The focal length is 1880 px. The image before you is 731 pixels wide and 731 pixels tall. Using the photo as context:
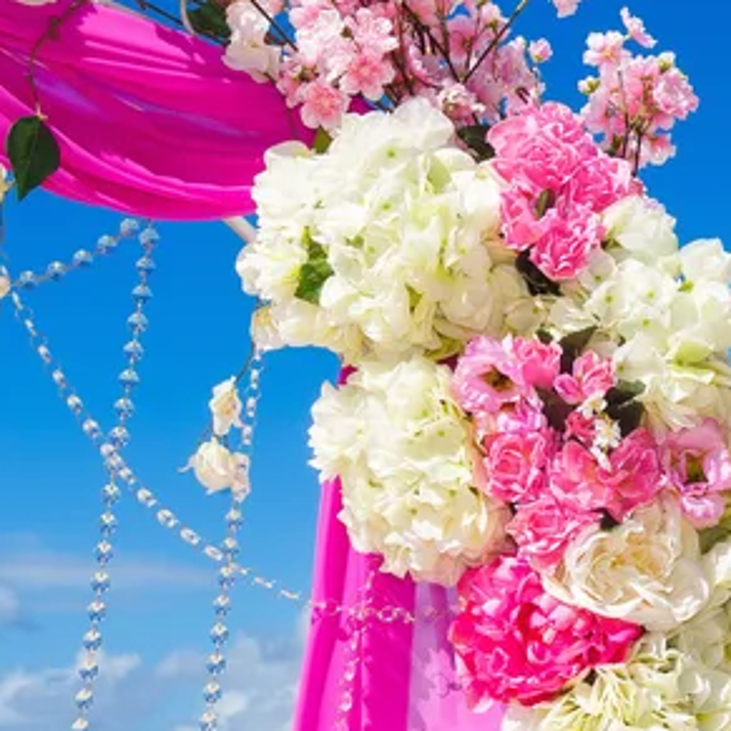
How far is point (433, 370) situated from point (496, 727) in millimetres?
530

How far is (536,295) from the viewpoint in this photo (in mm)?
2732

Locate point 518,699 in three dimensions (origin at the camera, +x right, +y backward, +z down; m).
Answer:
(0.21, -2.60, 0.46)

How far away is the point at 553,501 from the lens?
2.59 metres

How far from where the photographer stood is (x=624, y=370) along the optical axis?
2607 millimetres

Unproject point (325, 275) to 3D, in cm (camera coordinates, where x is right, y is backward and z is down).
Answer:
(-6, -271, -13)

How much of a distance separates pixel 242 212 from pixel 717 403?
852 mm

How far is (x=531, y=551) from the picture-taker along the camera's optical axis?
260 cm

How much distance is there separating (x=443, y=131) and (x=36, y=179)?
0.64m

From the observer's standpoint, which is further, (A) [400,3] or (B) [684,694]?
(A) [400,3]

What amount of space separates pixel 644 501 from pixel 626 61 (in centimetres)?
86

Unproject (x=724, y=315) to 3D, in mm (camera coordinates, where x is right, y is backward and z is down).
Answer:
(491, -2606, -68)

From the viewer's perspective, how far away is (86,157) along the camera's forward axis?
2945 mm

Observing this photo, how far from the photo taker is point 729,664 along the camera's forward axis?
264 centimetres

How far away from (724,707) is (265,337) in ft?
2.96

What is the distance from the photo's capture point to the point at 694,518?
8.49ft

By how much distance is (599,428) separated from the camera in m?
2.59

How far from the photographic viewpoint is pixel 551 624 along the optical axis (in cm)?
259

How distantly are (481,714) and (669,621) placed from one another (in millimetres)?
346
